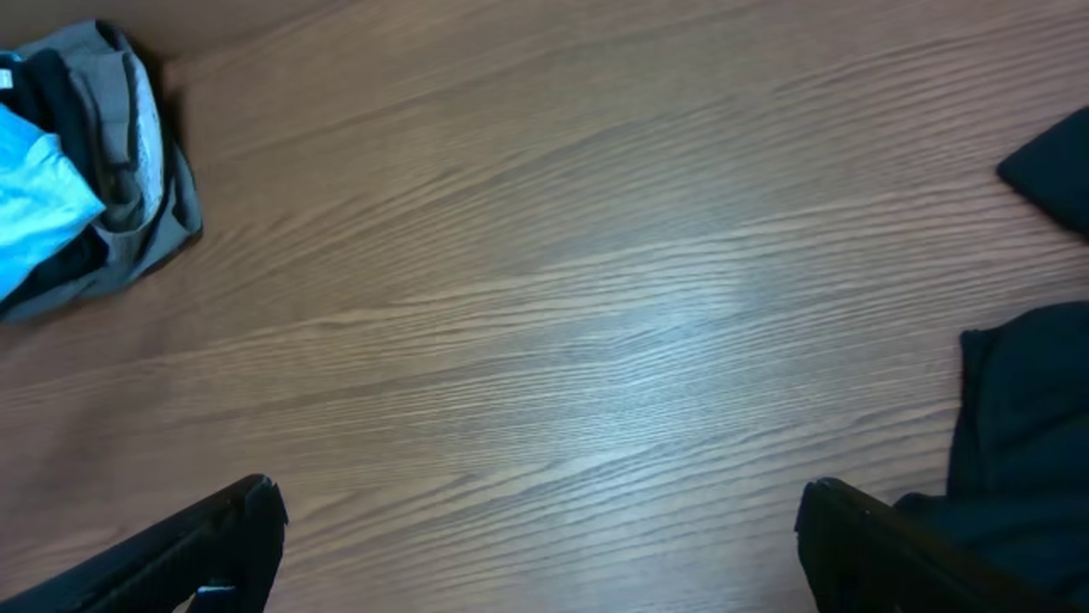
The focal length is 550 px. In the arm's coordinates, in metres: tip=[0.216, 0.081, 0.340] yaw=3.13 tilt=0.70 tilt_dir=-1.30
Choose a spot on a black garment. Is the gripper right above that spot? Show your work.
Black garment: pixel (1011, 509)
Going straight down, the gripper lands at: (642, 454)
Offset right in the picture ≈ 0.233 m
Offset up in the picture ≈ -0.030 m
Picture right, in the arm's axes = (cos(yaw), sin(yaw)) = (cos(3.13), sin(3.13)) = (-1.000, 0.012)
Picture up, in the arm's axes = (-sin(yaw), cos(yaw)) = (-0.012, -1.000)
Move = offset right * picture right + offset up * picture up = 0.233 * (-1.000, 0.012) + (-0.030) * (-0.012, -1.000) = (-0.233, 0.033) m
Target = tip + move = (0.216, 0.081) + (-0.233, 0.033) = (-0.017, 0.114) m
Distance to move = sqrt((-0.233)^2 + 0.033^2) = 0.235 m
Lined up (within 0.02 m)? 0.235 >= 0.02, so no
